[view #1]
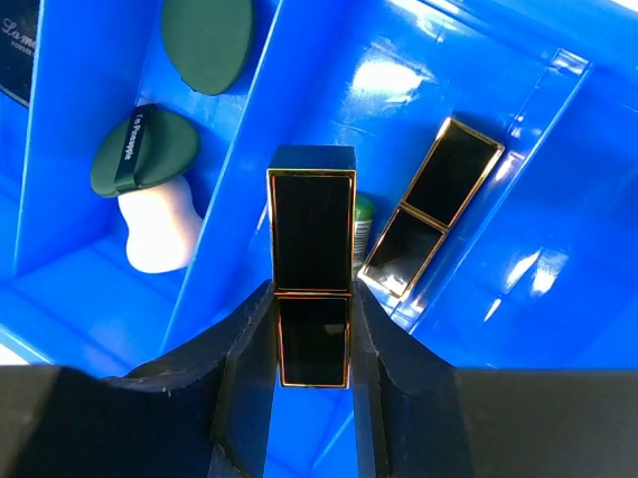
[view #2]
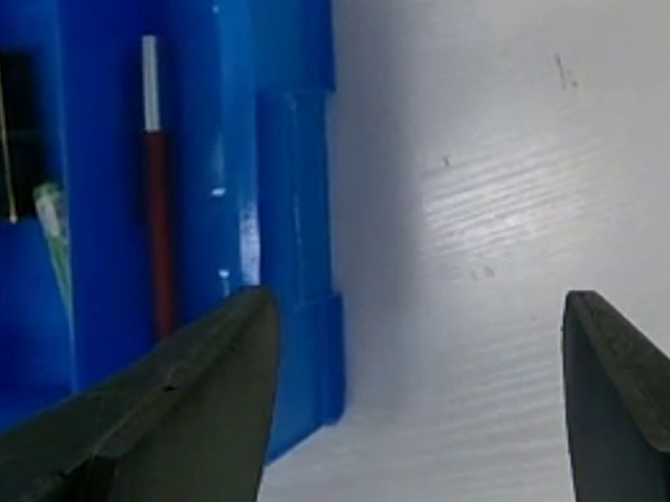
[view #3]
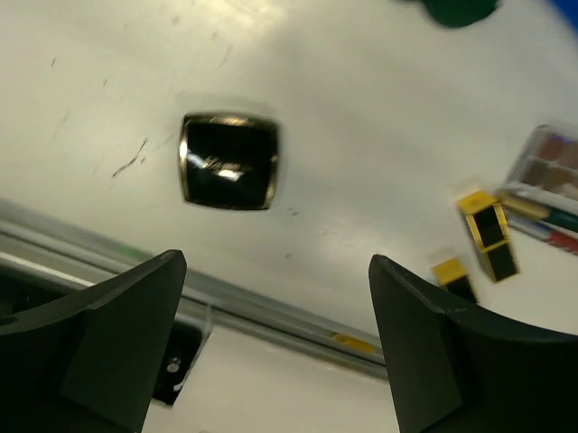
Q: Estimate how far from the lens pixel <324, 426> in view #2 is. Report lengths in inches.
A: 16.5 inches
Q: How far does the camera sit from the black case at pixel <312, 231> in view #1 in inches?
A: 4.5 inches
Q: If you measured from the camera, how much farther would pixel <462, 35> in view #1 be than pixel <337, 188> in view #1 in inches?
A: 2.0 inches
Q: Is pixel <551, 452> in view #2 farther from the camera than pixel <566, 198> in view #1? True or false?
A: true
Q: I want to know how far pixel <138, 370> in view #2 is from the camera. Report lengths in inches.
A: 4.4 inches
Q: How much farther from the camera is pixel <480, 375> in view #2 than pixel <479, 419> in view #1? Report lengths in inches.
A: 14.1 inches
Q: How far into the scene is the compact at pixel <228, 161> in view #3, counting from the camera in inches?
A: 9.3 inches
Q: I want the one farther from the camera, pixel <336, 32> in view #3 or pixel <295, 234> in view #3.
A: pixel <295, 234> in view #3
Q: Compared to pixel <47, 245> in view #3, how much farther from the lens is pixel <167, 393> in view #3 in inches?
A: 2.6 inches
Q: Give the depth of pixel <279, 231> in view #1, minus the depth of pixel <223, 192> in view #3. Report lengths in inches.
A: -5.1 inches
